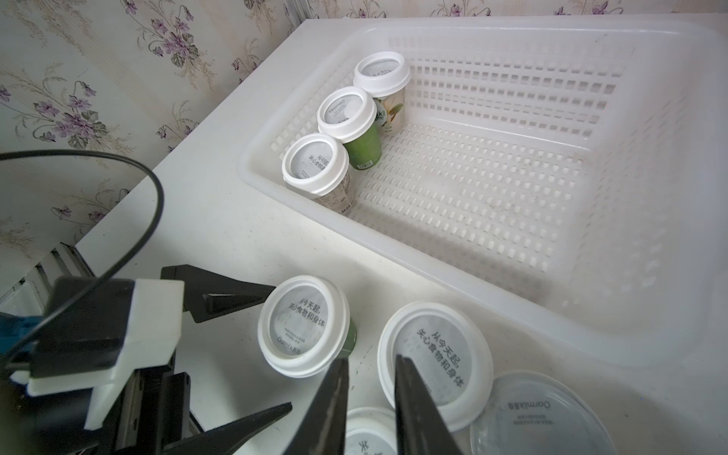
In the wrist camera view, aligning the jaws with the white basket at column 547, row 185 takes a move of 19.5 cm to the right and 0.1 cm up.
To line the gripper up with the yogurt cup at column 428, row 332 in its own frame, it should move 4.3 cm to the right and 5.3 cm down.
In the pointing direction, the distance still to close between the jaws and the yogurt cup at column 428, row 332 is 6.5 cm.
